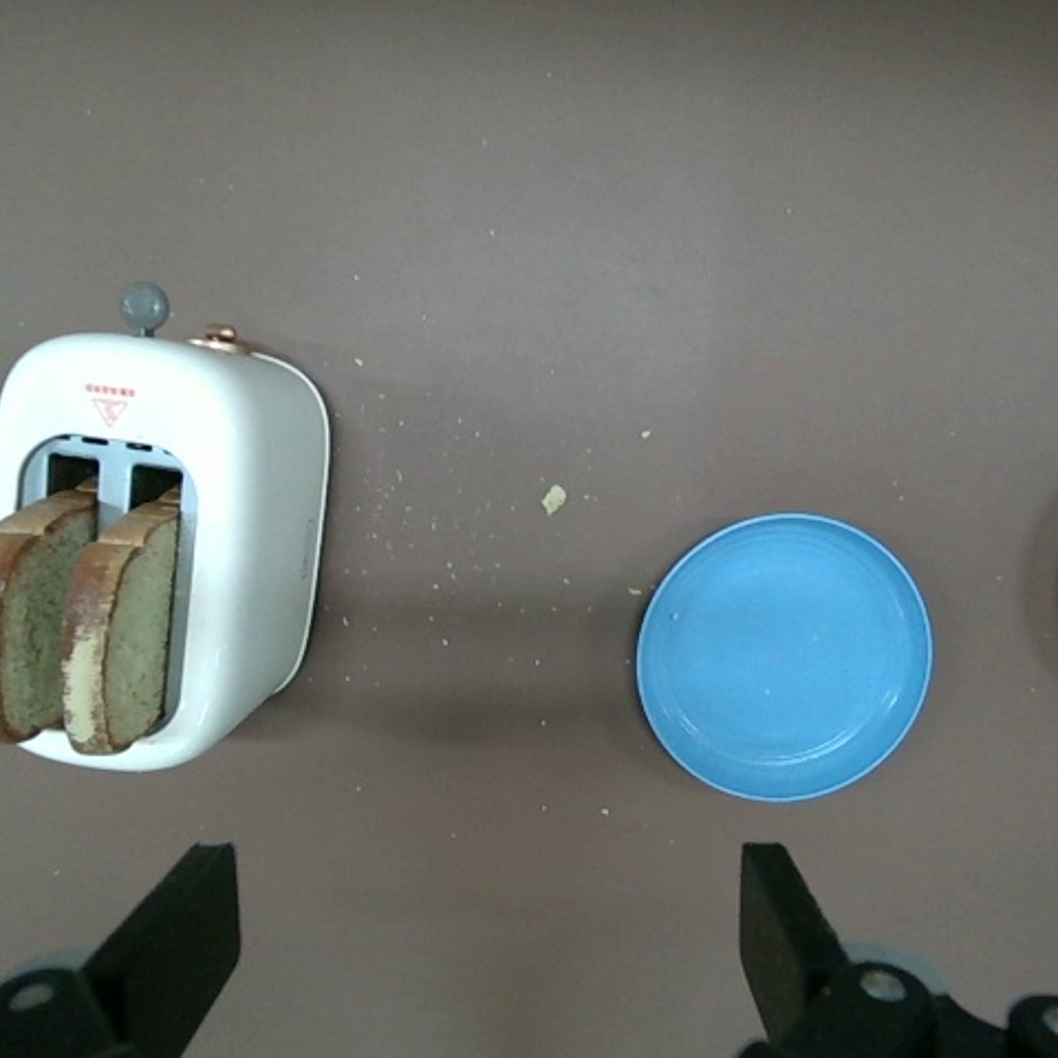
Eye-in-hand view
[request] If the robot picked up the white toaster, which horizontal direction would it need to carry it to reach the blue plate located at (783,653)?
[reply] Right
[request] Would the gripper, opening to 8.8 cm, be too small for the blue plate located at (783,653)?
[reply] Yes
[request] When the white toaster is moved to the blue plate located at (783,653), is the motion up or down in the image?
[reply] Down
